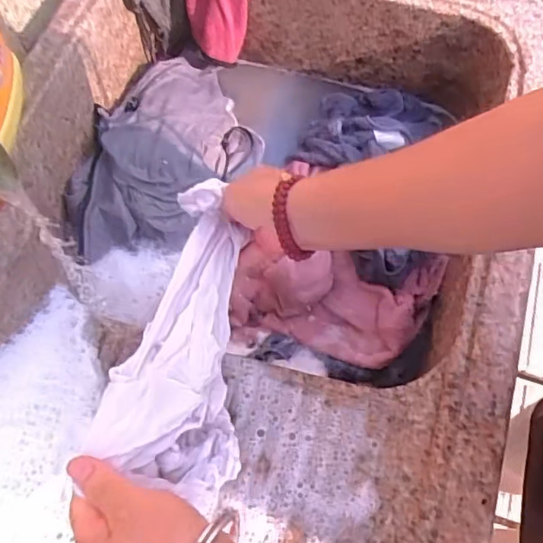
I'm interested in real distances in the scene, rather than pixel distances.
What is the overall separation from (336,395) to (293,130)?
37.1 centimetres

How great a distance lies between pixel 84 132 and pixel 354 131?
0.314 meters

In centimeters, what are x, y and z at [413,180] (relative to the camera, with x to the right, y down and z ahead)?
(9.9, -6.4, 38.8)

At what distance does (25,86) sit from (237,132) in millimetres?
258

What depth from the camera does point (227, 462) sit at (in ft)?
1.336

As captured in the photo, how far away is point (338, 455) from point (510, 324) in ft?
0.588

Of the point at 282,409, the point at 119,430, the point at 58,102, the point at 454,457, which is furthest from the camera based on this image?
the point at 58,102

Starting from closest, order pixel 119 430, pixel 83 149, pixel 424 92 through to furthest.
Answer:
pixel 119 430, pixel 83 149, pixel 424 92

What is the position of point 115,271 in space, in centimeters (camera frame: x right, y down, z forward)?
(-17.9, 0.0, 63.7)

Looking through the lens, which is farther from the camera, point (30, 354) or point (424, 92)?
point (424, 92)

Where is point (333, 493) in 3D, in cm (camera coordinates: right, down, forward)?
(4.9, 17.7, 44.1)

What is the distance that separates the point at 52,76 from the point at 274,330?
0.349 m

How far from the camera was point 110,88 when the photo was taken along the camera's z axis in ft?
2.204

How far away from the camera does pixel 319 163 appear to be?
0.666m

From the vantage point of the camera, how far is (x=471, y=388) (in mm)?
441

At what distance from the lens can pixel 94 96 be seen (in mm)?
644

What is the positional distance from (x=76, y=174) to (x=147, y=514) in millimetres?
449

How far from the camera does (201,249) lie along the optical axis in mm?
470

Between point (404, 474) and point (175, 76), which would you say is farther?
point (175, 76)

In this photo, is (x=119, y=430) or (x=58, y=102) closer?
(x=119, y=430)

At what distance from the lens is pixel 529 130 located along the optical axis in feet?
1.092

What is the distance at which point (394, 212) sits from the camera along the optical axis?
1.312 feet

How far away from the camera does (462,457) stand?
421mm
